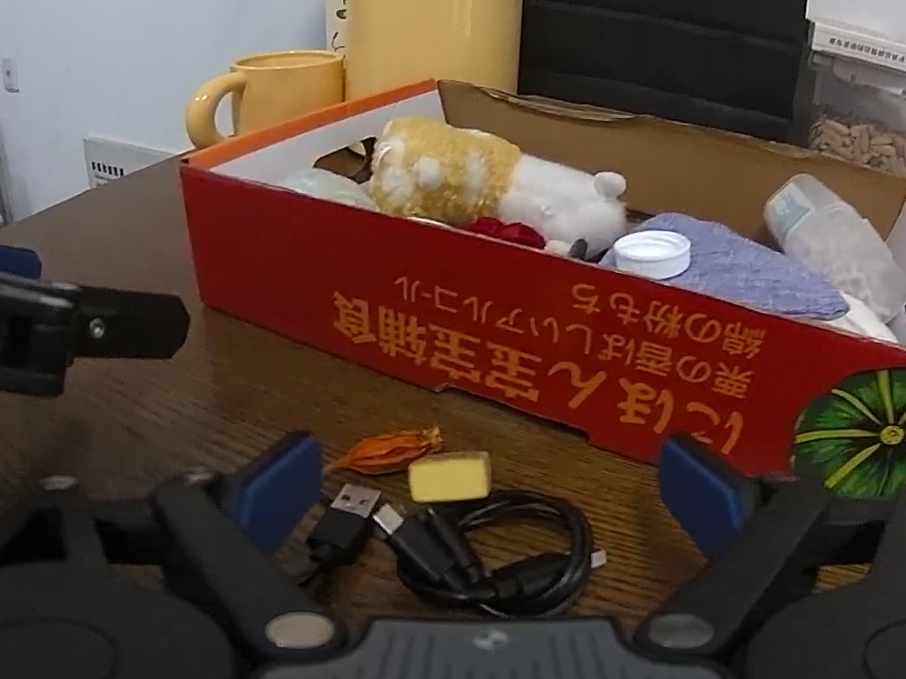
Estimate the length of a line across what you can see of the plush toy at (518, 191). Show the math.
Actual size ≈ 12.8 cm
Edges: (372, 157), (624, 216)
Size in pixels = √((624 - 372)² + (216 - 157)²) = 259 px
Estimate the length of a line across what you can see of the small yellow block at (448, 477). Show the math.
Actual size ≈ 2.3 cm
Edges: (407, 479), (491, 475)
Size in pixels = √((491 - 407)² + (479 - 475)²) = 84 px
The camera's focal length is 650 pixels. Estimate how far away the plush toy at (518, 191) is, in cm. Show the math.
Depth = focal length · actual size / size in pixels = 650 · 12.8 / 259 = 32.1 cm
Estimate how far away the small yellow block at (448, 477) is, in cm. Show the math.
Depth = focal length · actual size / size in pixels = 650 · 2.3 / 84 = 17.8 cm
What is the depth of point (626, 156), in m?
0.400
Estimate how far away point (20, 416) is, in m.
0.203
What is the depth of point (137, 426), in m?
0.210
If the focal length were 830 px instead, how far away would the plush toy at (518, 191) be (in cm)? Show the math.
Depth = focal length · actual size / size in pixels = 830 · 12.8 / 259 = 41.0 cm
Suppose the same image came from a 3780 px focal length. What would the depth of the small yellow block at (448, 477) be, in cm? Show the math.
Depth = focal length · actual size / size in pixels = 3780 · 2.3 / 84 = 103.5 cm
